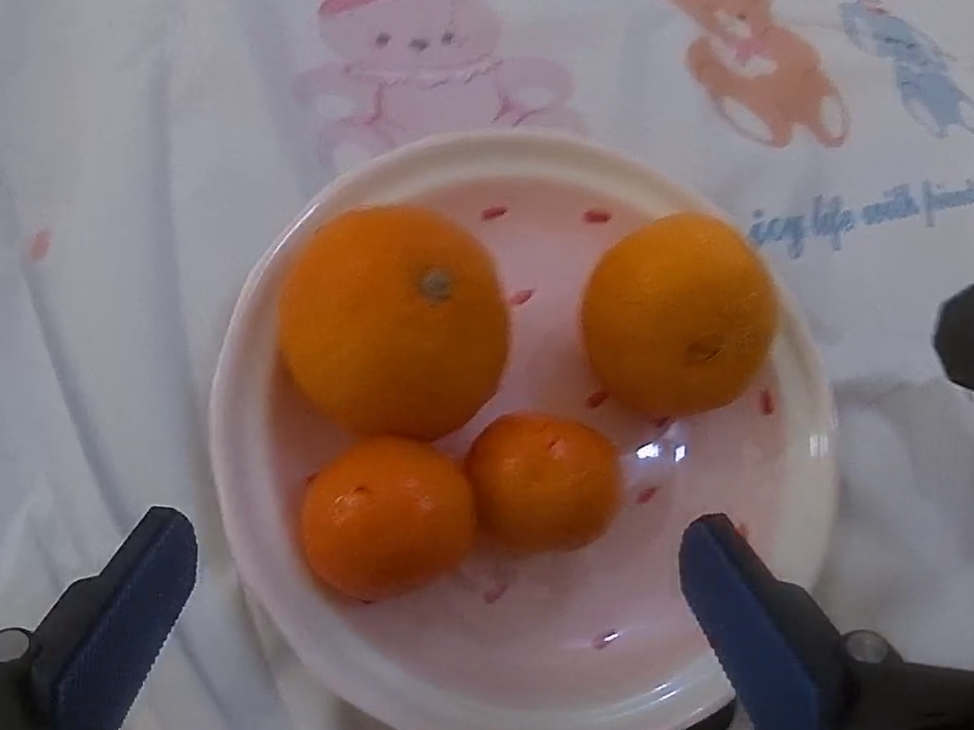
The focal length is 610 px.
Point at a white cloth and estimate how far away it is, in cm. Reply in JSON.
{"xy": [16, 101], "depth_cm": 18.6}
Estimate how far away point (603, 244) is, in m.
0.208
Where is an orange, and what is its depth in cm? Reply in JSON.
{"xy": [391, 304], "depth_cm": 13.9}
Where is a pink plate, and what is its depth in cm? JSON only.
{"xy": [578, 657], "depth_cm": 16.1}
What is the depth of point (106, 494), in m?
0.151
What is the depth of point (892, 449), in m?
0.192
